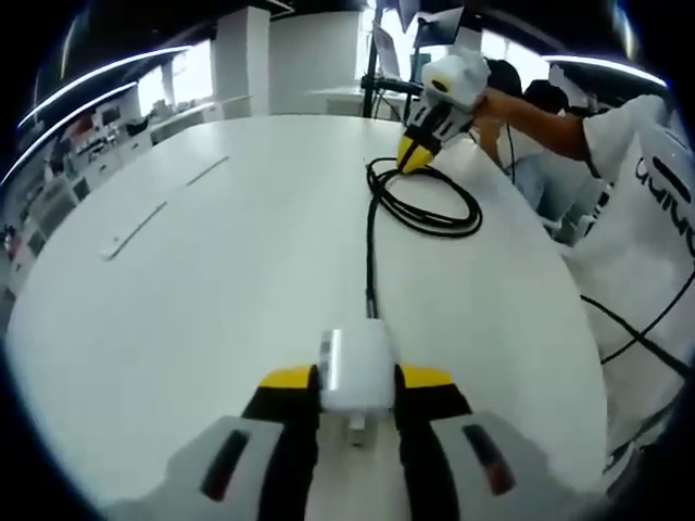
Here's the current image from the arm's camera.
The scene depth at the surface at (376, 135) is 50 cm.
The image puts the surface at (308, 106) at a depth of 410 cm.
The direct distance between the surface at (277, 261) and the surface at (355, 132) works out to 45 cm.
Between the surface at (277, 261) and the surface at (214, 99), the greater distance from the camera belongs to the surface at (214, 99).
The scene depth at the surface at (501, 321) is 15 cm.
